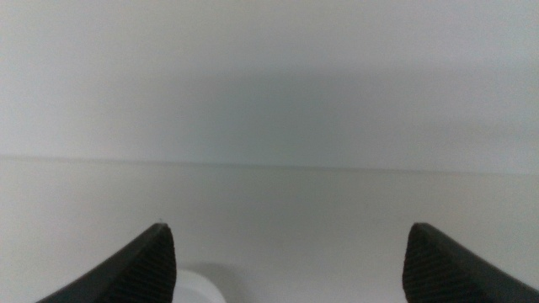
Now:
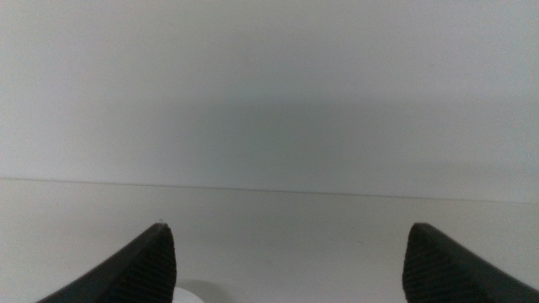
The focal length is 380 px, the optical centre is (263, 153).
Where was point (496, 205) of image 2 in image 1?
[518, 174]
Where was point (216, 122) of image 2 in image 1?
[217, 96]
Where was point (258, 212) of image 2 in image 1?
[267, 188]
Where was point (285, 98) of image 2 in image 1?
[292, 67]
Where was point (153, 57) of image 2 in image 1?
[146, 28]
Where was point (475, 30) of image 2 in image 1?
out of view
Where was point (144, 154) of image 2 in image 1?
[144, 131]
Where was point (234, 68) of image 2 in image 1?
[234, 37]
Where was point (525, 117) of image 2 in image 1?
out of view
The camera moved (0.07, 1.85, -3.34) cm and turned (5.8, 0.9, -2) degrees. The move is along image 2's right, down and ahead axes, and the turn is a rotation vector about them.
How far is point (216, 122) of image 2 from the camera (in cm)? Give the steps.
In image 1: (217, 96)
Lens distortion: small
Without the rotation = (217, 96) rotated by (-5.8, -0.9, 2) degrees = (213, 133)
Parallax in y = 133 − 122 = 11 px
Pixels from centre = 133 − 153 = -20 px
Depth = (focal length × move down − pixels from centre × move ahead) / parallax = (380 × 1.85 − (-20) × (-3.34)) / 11 = (703 − 66.8) / 11 = 636.2 / 11 = 57.8 cm
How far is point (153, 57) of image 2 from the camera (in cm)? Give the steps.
In image 1: (146, 28)
Lens distortion: small
Without the rotation = (146, 28) rotated by (-5.8, -0.9, 2) degrees = (146, 65)
Parallax in y = 65 − 57 = 8 px, too small to triangulate
Depth by eye ≈ 52.5 cm
